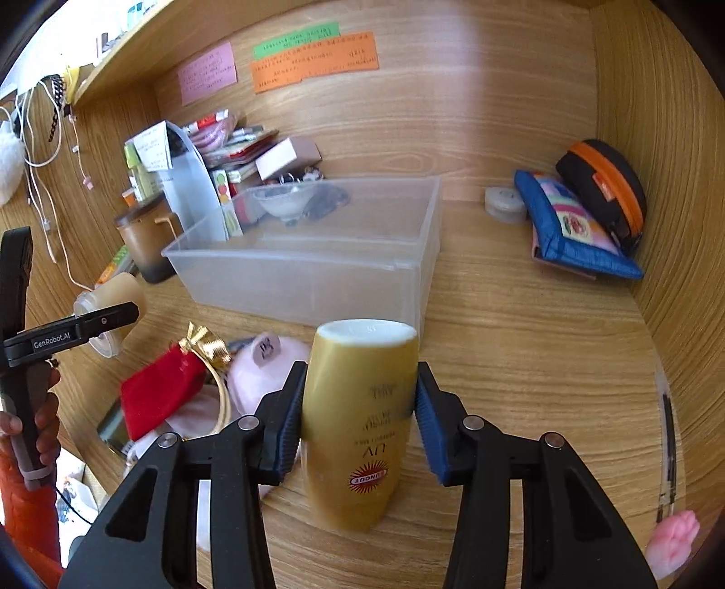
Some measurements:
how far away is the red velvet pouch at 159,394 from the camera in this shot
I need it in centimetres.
12.8 cm
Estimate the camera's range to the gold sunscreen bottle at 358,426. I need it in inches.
3.4 in
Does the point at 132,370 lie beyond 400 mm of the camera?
no
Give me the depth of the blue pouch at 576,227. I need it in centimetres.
20.1 cm
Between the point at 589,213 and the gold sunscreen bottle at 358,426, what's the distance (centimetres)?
30.4 cm
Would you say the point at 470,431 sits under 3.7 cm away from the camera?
no
